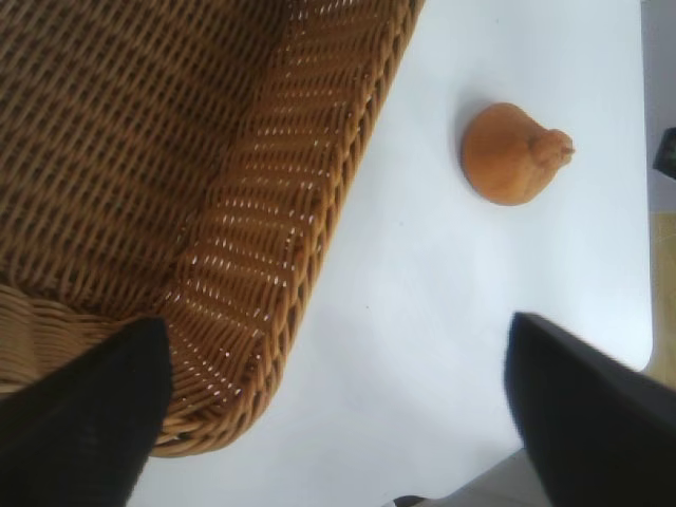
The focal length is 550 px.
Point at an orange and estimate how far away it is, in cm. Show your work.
Location: (512, 154)
Endpoints: (462, 131), (551, 180)
Size in pixels = sqrt((551 - 462)^2 + (180 - 131)^2) = 102 px
Physical size: about 8.1 cm
Distance from the camera = focal length * physical size / size in pixels = 550 * 8.1 / 102 = 43.7 cm
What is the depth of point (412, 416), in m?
0.422
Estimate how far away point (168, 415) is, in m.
0.204
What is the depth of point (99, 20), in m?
0.256
